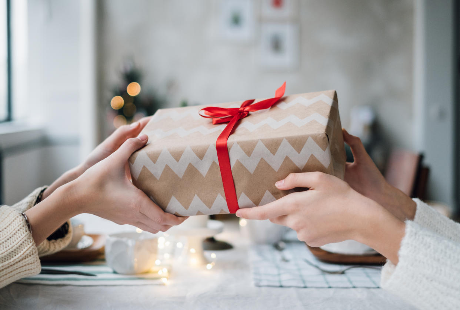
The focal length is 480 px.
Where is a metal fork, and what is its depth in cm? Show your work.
Position in the image: (341, 271)
Edges: (303, 260), (379, 269)
Span in pixels = √((379 − 303)² + (269 − 260)²) = 77 px
True span ≈ 12.9 cm
Depth = focal length × true span ÷ span in pixels = 480 × 12.9 ÷ 77 = 80.4 cm
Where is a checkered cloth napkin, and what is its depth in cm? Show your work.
Position in the image: (302, 270)
Edges: (250, 260), (379, 281)
Span in pixels = √((379 − 250)² + (281 − 260)²) = 131 px
True span ≈ 22.4 cm
Depth = focal length × true span ÷ span in pixels = 480 × 22.4 ÷ 131 = 82.1 cm
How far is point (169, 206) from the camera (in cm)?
74.7
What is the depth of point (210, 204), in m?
0.732
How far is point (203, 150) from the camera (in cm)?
69.9
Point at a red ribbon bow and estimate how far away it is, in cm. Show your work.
Position in the image: (227, 131)
Edges: (228, 210), (244, 101)
Span in pixels = √((244 − 228)² + (210 − 101)²) = 110 px
True span ≈ 16.9 cm
Depth = focal length × true span ÷ span in pixels = 480 × 16.9 ÷ 110 = 73.7 cm
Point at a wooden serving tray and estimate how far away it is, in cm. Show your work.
Position in the image: (347, 257)
Edges: (312, 253), (385, 262)
Span in pixels = √((385 − 312)² + (262 − 253)²) = 74 px
True span ≈ 13.3 cm
Depth = focal length × true span ÷ span in pixels = 480 × 13.3 ÷ 74 = 86.3 cm
